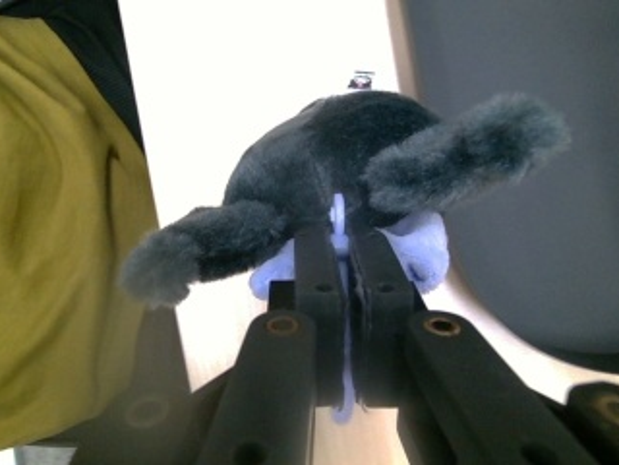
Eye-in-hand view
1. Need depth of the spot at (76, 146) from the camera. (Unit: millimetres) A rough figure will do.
296mm.
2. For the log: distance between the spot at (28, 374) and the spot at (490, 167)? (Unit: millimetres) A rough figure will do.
351mm.
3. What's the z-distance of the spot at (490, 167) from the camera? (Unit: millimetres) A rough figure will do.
85mm.
